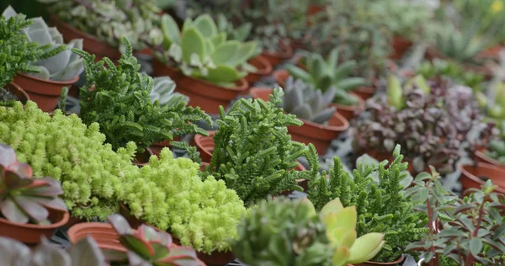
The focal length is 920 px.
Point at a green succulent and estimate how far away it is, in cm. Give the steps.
Position in the image: (204, 50)
Edge pixels: (163, 33), (246, 67)
Size in pixels = sqrt((246 - 163)^2 + (67 - 33)^2) = 90 px
Physical size ≈ 10.2 cm
Depth = focal length * physical size / size in pixels = 920 * 10.2 / 90 = 104.3 cm
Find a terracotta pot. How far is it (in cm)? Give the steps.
Position in the image: (200, 88)
Edge pixels: (153, 72), (234, 98)
Size in pixels = sqrt((234 - 153)^2 + (98 - 72)^2) = 85 px
Physical size ≈ 9.5 cm
Depth = focal length * physical size / size in pixels = 920 * 9.5 / 85 = 102.8 cm
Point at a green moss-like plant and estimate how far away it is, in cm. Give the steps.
Position in the image: (131, 104)
Edge pixels: (72, 50), (205, 135)
Size in pixels = sqrt((205 - 72)^2 + (135 - 50)^2) = 158 px
Physical size ≈ 14.0 cm
Depth = focal length * physical size / size in pixels = 920 * 14.0 / 158 = 81.5 cm
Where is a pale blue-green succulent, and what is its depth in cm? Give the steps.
Position in the image: (308, 101)
Edge pixels: (284, 90), (333, 112)
Size in pixels = sqrt((333 - 284)^2 + (112 - 90)^2) = 54 px
Physical size ≈ 6.0 cm
Depth = focal length * physical size / size in pixels = 920 * 6.0 / 54 = 102.2 cm
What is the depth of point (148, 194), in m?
0.751
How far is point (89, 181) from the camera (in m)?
0.745
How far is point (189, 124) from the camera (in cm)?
82.5
